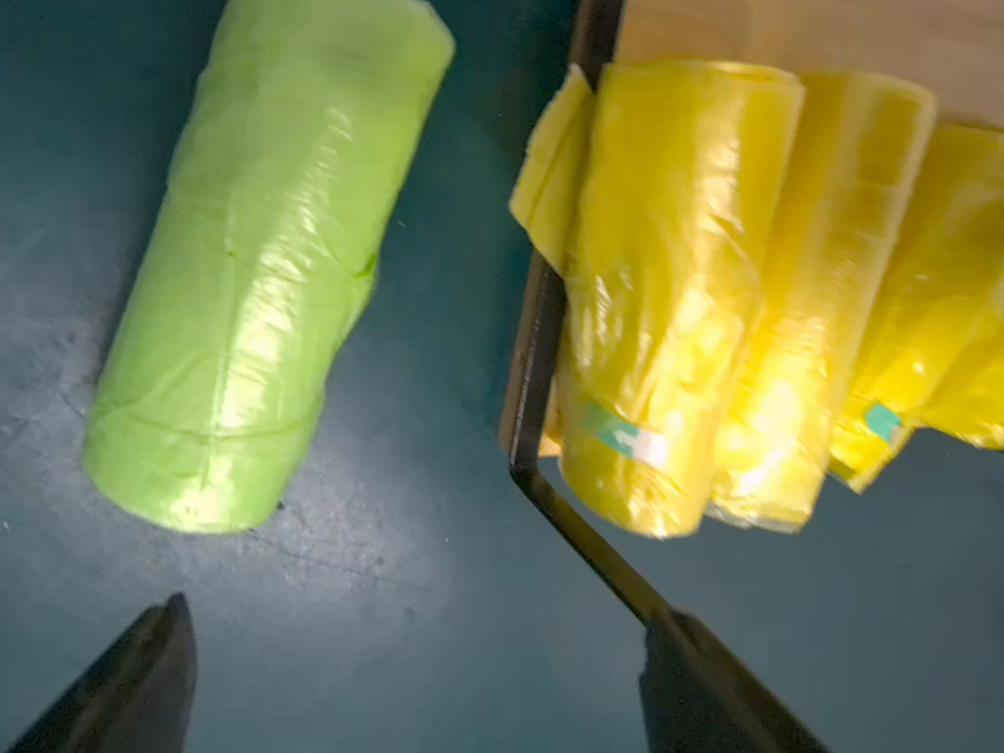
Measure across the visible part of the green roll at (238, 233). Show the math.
Actual size ≈ 5.2 cm
Edge pixels: (162, 207), (374, 280)
Apparent size = √((374 − 162)² + (280 − 207)²) = 224 px
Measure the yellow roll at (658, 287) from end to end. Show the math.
Actual size ≈ 12.5 cm
Edge pixels: (608, 518), (707, 62)
Apparent size = √((707 − 608)² + (518 − 62)²) = 467 px
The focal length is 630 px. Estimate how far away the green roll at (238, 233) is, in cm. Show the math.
Distance = focal length × actual size ÷ apparent size = 630 × 5.2 ÷ 224 = 14.6 cm
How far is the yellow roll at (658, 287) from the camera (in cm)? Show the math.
Distance = focal length × actual size ÷ apparent size = 630 × 12.5 ÷ 467 = 16.9 cm
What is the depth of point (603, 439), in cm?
19.4
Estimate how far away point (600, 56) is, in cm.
19.9
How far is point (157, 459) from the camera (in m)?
0.150
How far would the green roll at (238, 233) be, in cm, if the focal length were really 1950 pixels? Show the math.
Distance = focal length × actual size ÷ apparent size = 1950 × 5.2 ÷ 224 = 45.3 cm
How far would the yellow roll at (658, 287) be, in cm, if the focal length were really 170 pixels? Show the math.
Distance = focal length × actual size ÷ apparent size = 170 × 12.5 ÷ 467 = 4.6 cm
